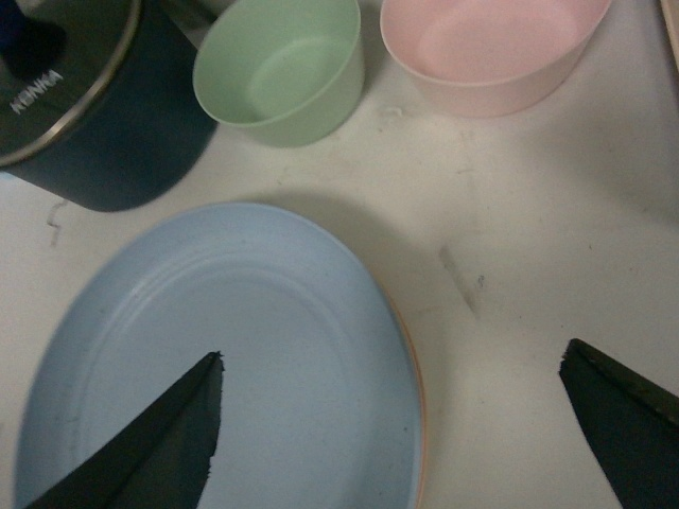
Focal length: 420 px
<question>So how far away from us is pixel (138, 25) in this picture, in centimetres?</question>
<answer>25.5 cm</answer>
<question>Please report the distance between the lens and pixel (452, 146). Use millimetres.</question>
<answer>250 mm</answer>
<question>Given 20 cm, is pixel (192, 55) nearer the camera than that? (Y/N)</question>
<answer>N</answer>
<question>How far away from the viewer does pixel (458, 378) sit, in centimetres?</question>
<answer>20.9 cm</answer>
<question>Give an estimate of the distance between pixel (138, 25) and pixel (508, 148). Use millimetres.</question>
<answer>233 mm</answer>
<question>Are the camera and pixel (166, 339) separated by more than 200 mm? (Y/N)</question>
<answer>Y</answer>
